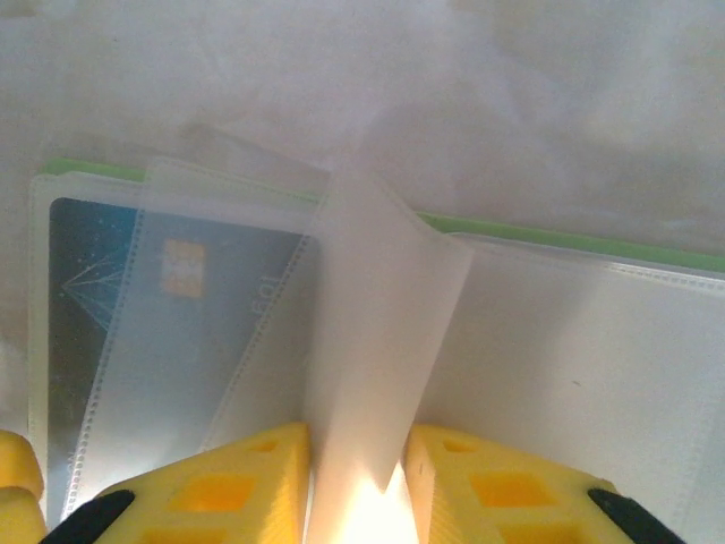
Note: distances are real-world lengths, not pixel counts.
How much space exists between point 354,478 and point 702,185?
0.08 m

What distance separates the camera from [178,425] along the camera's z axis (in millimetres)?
99

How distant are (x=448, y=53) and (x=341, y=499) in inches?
3.50

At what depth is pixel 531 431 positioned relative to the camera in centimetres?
8.4

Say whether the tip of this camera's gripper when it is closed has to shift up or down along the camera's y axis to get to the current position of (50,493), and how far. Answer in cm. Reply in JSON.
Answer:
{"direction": "down", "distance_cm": 1.9}

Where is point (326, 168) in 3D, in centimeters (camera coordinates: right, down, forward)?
(-0.7, -2.1, 8.8)

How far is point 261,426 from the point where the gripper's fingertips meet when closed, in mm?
23

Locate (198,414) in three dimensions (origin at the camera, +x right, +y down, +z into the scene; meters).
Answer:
(-0.036, 0.030, 0.098)

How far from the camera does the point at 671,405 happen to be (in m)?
0.08

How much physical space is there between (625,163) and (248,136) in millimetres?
71

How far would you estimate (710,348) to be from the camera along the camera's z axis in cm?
8.0

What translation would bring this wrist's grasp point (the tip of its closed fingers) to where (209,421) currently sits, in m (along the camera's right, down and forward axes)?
(-0.034, -0.004, 0.004)

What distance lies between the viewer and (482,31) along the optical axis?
0.258ft

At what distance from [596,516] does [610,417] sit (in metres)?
0.03

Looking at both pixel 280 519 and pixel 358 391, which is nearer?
pixel 280 519

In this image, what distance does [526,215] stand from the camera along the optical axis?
3.25 inches

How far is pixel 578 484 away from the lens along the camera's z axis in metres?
0.07

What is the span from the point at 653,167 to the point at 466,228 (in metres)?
0.03

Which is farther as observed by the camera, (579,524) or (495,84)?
(495,84)

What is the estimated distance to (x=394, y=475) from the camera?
3.58 inches

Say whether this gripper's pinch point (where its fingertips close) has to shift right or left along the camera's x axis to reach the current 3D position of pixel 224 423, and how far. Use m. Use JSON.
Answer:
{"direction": "left", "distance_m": 0.031}

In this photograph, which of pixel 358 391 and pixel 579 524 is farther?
pixel 358 391

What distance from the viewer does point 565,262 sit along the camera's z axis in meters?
0.08

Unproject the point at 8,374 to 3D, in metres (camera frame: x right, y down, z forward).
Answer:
(-0.089, 0.025, 0.111)
